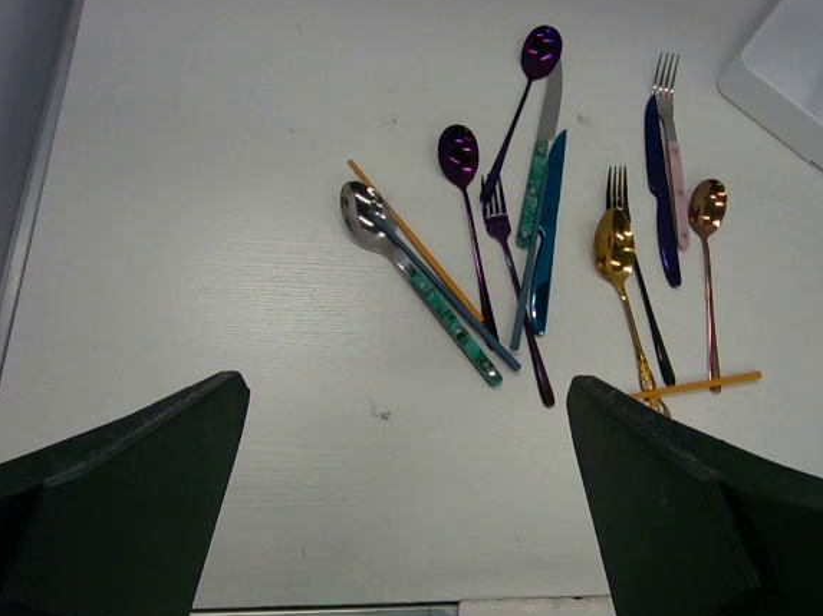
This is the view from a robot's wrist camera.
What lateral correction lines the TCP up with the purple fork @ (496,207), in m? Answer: Roughly 0.066m to the right for the purple fork @ (496,207).
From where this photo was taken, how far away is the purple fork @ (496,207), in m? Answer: Close to 0.512m.
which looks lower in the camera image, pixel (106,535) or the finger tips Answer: Pixel (106,535) is lower in the camera image.
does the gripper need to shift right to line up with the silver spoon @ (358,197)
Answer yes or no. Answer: no
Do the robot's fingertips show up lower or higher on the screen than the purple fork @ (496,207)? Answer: The robot's fingertips are lower in the photo.
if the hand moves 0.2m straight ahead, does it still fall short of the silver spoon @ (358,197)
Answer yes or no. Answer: yes
